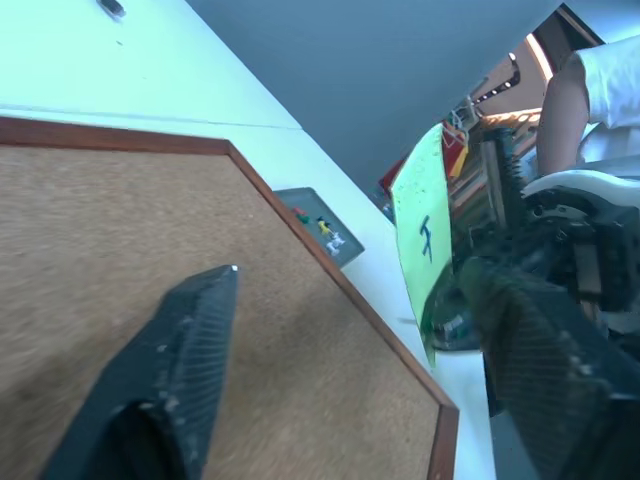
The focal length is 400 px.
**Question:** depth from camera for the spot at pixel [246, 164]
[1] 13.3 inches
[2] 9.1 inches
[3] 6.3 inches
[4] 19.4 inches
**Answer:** [1]

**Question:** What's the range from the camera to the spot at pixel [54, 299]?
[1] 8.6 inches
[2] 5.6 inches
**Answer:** [2]

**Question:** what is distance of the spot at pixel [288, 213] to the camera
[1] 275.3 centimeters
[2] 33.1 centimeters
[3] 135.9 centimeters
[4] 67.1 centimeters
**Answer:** [2]

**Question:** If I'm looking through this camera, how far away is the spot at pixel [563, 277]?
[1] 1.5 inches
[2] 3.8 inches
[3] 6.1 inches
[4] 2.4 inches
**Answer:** [3]

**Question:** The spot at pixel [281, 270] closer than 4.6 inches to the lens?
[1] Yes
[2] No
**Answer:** [2]

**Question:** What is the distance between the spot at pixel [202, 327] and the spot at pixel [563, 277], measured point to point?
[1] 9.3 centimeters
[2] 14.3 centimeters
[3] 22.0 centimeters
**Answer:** [2]

